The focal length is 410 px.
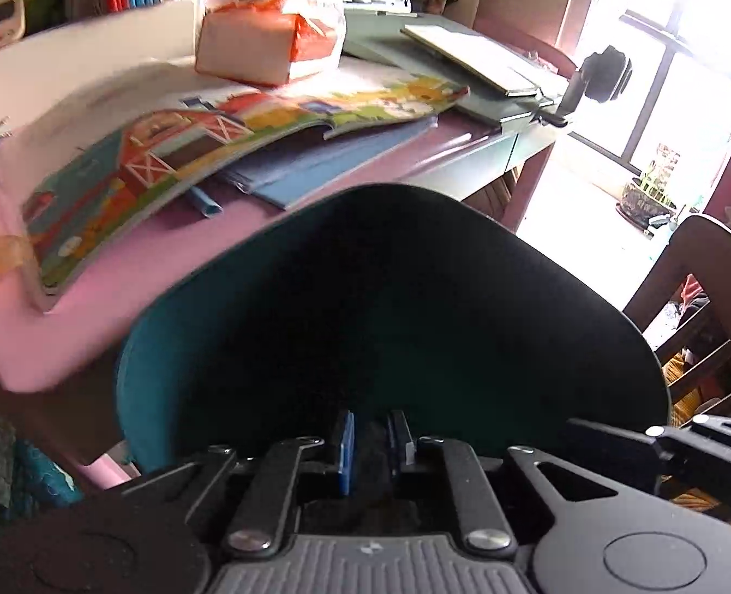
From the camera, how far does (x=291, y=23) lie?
0.854ft

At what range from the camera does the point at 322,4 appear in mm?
310

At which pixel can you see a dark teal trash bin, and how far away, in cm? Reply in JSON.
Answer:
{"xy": [396, 308], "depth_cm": 30.6}

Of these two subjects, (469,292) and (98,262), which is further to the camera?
(469,292)

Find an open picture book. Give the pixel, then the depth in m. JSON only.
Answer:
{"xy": [222, 144], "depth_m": 0.202}

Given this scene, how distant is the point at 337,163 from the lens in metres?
0.255

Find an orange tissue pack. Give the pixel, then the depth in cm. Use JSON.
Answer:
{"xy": [270, 47], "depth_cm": 27.0}

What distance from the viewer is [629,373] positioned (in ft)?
0.665

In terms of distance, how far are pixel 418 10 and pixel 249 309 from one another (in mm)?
967

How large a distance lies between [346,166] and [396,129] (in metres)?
0.077

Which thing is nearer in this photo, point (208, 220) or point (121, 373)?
point (121, 373)

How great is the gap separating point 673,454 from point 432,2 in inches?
41.77

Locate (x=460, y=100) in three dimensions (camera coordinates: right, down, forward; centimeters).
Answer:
(8.9, -18.9, 35.1)

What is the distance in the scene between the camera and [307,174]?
0.239m

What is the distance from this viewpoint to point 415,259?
277mm

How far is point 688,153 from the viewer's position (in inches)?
72.65

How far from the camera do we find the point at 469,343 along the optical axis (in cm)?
29.0

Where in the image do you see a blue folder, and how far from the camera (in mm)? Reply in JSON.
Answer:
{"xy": [331, 160], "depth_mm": 254}

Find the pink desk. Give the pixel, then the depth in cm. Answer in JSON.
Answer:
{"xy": [118, 298], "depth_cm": 16.0}

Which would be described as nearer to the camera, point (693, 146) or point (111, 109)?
point (111, 109)

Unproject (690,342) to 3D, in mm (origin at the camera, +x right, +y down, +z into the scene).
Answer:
(364, 44, 348)

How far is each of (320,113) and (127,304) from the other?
16.8 centimetres
